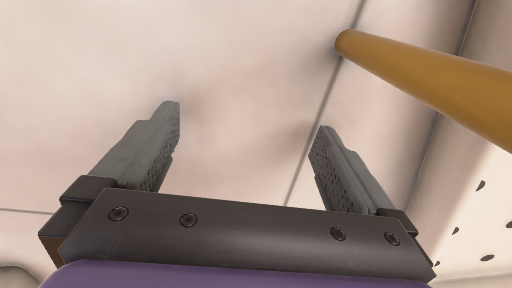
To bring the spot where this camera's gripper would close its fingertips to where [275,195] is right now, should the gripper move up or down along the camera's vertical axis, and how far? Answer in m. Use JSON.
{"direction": "down", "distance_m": 0.059}

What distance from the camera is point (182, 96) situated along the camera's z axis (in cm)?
15.5

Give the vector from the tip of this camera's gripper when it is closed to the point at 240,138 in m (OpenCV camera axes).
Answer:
(-0.008, 0.004, 0.022)

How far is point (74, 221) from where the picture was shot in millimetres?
63

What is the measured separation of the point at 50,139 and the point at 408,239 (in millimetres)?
235

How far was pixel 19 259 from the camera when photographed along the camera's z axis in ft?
0.84

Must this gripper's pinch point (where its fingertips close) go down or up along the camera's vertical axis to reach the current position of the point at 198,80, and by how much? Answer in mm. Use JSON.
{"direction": "up", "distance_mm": 35}

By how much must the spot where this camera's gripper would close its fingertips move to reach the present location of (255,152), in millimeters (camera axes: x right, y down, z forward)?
(4, 16, 30)

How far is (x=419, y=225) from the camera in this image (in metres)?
0.21

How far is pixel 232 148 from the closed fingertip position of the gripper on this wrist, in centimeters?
3.3

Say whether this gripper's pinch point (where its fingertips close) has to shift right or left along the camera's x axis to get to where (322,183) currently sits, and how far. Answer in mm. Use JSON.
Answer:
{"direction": "right", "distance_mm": 46}

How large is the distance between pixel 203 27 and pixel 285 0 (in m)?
0.05

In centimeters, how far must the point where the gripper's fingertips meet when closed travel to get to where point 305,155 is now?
6.1

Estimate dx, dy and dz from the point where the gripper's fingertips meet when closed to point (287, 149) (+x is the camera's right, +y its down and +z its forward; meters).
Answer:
(0.031, 0.013, 0.029)

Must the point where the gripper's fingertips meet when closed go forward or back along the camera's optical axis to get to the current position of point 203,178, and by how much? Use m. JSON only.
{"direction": "forward", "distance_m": 0.044}

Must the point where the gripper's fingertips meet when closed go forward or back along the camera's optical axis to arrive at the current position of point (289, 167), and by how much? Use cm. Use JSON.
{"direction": "forward", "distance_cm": 4.0}

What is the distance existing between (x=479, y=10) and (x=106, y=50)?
0.22 meters

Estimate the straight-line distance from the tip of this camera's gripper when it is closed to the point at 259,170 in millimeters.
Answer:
53

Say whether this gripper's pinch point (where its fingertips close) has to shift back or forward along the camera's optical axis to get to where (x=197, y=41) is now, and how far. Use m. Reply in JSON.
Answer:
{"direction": "back", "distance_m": 0.018}

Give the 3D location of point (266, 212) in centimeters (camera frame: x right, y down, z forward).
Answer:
(0.3, 2.1, 6.6)
